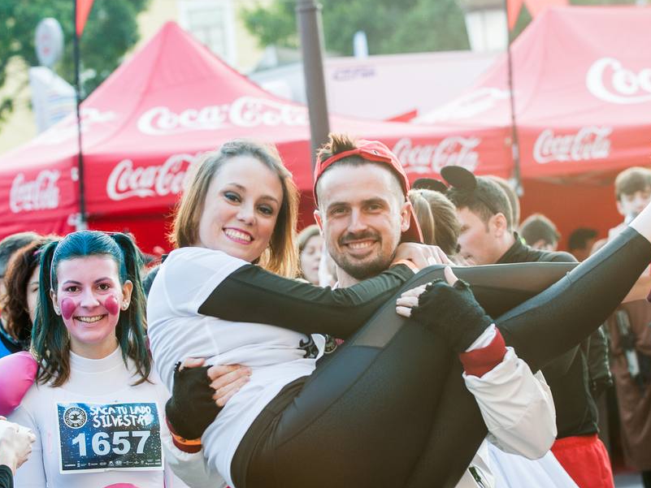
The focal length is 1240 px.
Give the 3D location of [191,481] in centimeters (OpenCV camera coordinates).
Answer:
(-35, 62, 326)

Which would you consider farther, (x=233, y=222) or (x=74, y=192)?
(x=74, y=192)

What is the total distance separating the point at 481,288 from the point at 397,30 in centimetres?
3080

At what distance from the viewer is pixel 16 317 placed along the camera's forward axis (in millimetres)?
4698

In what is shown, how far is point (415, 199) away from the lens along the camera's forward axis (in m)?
4.17

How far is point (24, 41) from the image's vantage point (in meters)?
30.4

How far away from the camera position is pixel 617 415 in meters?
9.99

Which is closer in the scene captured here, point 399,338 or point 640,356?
point 399,338

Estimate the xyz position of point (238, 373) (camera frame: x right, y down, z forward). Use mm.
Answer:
(-209, 311, 2991)

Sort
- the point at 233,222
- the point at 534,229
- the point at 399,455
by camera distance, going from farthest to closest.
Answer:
the point at 534,229, the point at 233,222, the point at 399,455

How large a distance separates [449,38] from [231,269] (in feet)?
99.5

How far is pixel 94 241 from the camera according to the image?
391 centimetres

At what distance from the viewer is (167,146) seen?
9341 millimetres

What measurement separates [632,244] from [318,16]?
14.1ft

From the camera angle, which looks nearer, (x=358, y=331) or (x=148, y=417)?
(x=358, y=331)

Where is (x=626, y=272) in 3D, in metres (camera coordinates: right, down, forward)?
(0.75, 0.07, 3.06)

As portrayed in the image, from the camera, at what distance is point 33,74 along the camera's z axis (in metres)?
15.4

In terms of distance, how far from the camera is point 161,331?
3177mm

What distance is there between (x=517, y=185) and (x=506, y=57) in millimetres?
1615

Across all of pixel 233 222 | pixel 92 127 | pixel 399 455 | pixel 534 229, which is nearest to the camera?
pixel 399 455

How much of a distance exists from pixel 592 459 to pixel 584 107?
5336 mm

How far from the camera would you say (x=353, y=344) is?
9.59 ft

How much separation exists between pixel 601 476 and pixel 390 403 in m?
2.31
